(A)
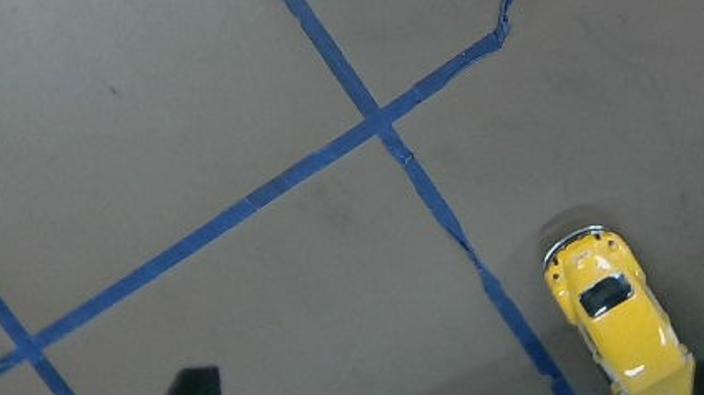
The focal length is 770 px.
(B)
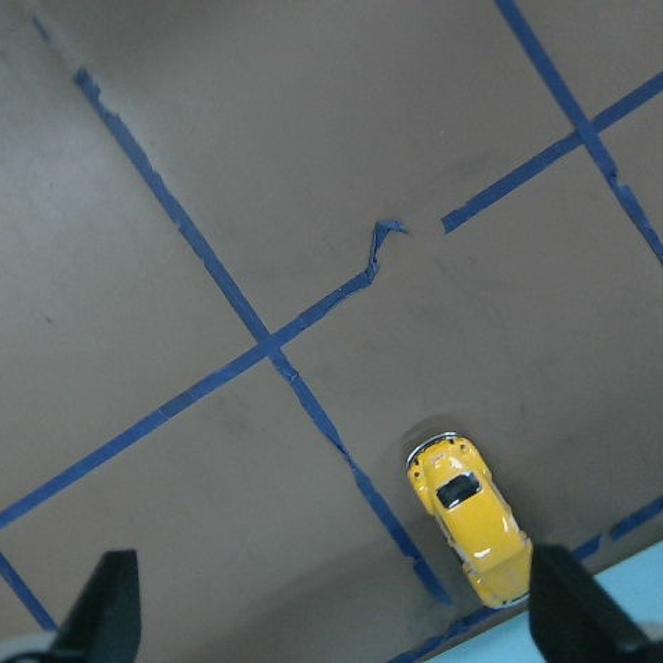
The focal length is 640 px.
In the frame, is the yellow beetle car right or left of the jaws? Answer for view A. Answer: right
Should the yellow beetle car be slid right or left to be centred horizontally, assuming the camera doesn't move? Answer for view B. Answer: left
